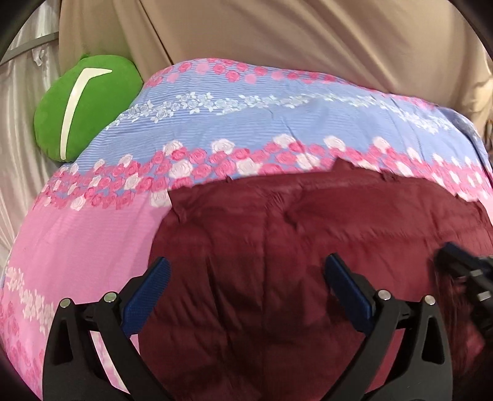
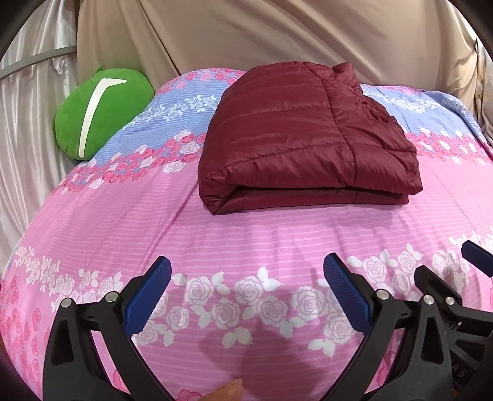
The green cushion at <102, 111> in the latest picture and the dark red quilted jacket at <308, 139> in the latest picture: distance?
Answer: It's about 54.5 centimetres.
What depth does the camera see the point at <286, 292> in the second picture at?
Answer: The depth is 12.3 centimetres.
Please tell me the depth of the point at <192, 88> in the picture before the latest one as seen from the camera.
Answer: It's roughly 36.3 centimetres from the lens.
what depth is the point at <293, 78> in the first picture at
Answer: Looks like 40.8 centimetres.
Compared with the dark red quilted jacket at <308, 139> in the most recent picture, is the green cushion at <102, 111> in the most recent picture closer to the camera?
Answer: no
